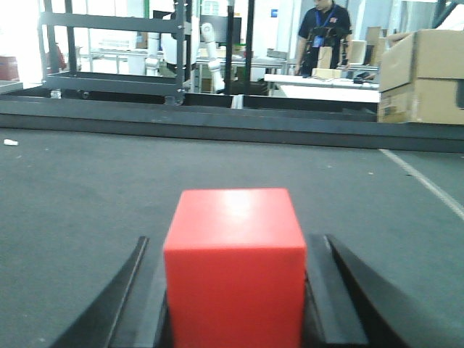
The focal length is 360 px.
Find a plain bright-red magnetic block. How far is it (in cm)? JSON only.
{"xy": [235, 246], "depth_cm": 8.3}
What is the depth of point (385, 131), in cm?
100.5
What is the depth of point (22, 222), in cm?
55.9
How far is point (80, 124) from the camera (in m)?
1.034
